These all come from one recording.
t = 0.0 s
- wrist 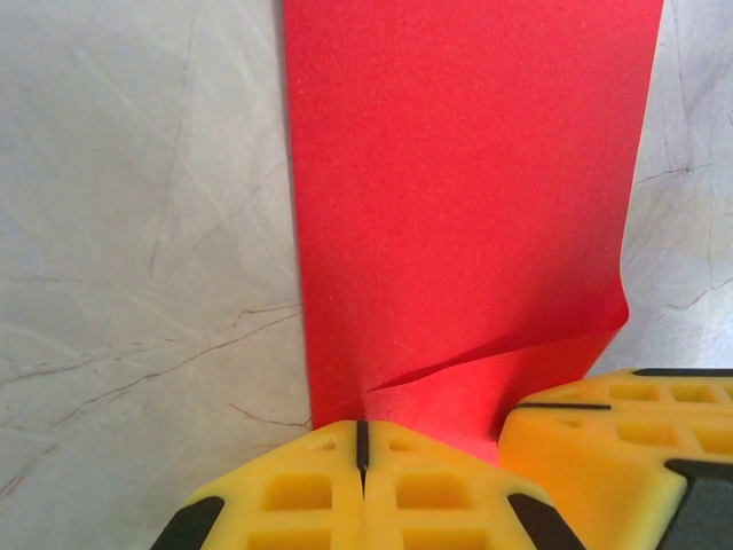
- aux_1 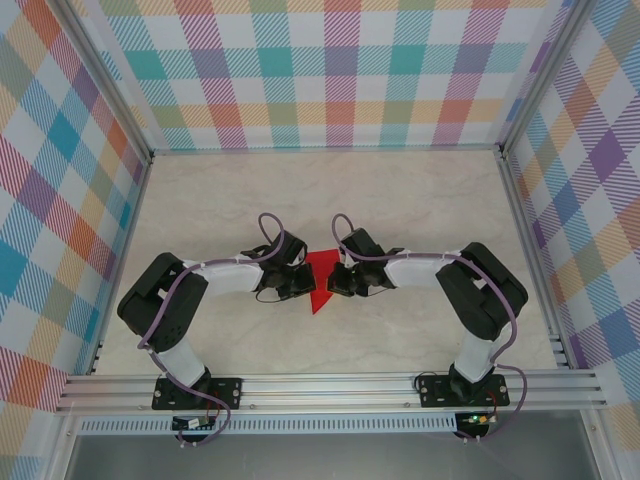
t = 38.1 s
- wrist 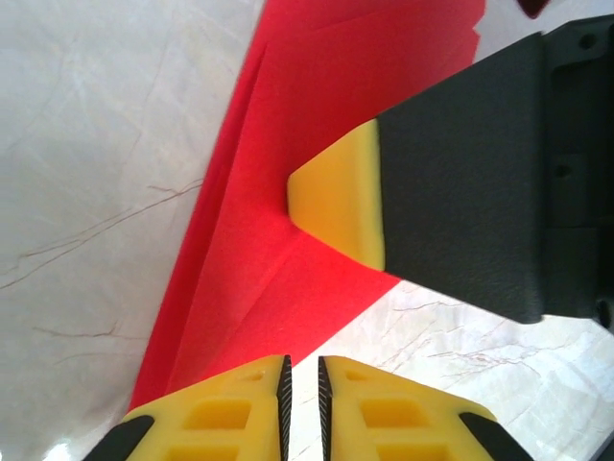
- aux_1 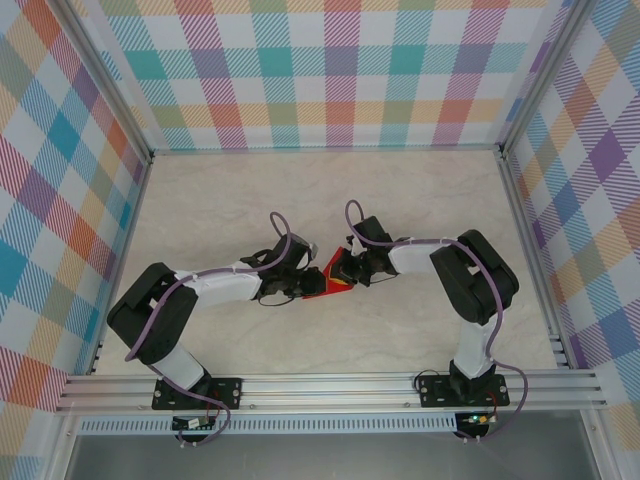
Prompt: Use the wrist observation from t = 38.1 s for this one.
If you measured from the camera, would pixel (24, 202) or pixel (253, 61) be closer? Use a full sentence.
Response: Pixel (24, 202) and pixel (253, 61) differ in depth, and the closer of them is pixel (24, 202).

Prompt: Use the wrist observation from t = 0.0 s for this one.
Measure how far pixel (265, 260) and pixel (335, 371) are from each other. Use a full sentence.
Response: The direct distance between pixel (265, 260) and pixel (335, 371) works out to 1 inch.

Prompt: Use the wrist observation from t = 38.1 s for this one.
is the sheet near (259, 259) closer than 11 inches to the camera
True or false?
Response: True.

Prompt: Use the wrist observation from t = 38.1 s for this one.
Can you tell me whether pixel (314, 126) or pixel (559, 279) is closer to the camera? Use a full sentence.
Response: Of pixel (314, 126) and pixel (559, 279), the one in front from the camera's view is pixel (559, 279).

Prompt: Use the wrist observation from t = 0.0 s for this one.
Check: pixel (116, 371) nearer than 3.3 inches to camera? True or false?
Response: True.

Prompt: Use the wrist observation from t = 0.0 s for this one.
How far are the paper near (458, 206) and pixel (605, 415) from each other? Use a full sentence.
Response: Measured in 3D, the distance from the paper near (458, 206) to pixel (605, 415) is 2 inches.

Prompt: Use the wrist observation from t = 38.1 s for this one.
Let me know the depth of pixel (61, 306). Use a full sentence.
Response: The distance between the lens and pixel (61, 306) is 4 inches.

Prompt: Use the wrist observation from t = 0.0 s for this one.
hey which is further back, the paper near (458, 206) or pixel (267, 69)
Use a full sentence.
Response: Between the paper near (458, 206) and pixel (267, 69), the object deeper in the scene is the paper near (458, 206).

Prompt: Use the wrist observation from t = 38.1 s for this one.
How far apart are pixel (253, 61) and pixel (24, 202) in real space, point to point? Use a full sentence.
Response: Measured in 3D, the distance from pixel (253, 61) to pixel (24, 202) is 3 inches.

